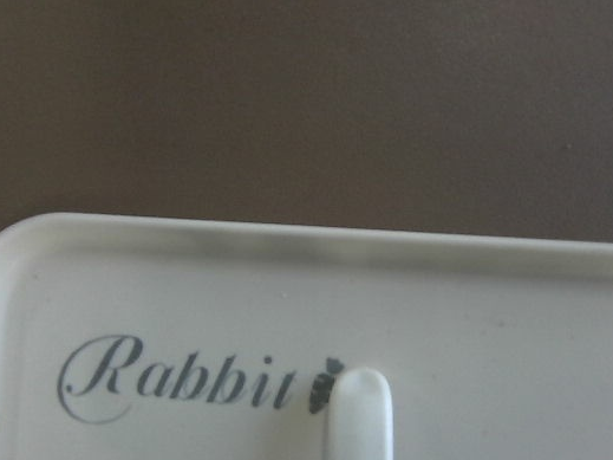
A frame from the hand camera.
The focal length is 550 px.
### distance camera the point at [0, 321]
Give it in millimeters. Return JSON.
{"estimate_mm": 170}

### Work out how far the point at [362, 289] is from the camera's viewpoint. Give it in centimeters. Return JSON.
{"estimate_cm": 16.0}

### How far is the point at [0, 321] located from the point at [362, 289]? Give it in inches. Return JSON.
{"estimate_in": 4.4}

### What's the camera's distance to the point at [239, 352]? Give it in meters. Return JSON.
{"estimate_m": 0.163}

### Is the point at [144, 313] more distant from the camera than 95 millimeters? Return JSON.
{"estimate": true}

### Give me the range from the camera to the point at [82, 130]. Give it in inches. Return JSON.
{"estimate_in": 7.0}

